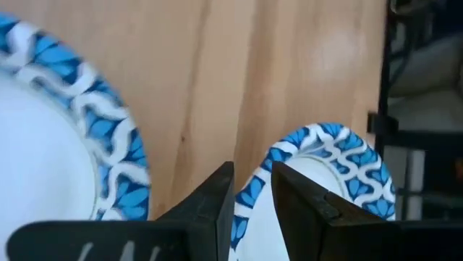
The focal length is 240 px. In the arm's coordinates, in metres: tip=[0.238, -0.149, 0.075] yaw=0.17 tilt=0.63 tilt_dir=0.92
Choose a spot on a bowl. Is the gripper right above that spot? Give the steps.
Bowl: at (330, 174)
Going straight down, the gripper lands at: (198, 163)
Offset right in the picture ≈ 0.134 m
Offset up in the picture ≈ -0.014 m
Picture right, in the arm's axes = (cos(yaw), sin(yaw)) = (cos(0.17), sin(0.17)) = (0.986, 0.169)
Picture up, in the arm's axes = (-sin(yaw), cos(yaw)) = (-0.169, 0.986)
Move = offset right × picture right + offset up × picture up = 0.134 × (0.986, 0.169) + (-0.014) × (-0.169, 0.986) = (0.134, 0.009) m
New position = tip + move = (0.238, -0.149) + (0.134, 0.009) = (0.372, -0.140) m
Length of the move = √(0.134² + 0.009²) = 0.134 m
Lined up (within 0.02 m)? 0.134 ≥ 0.02, so no
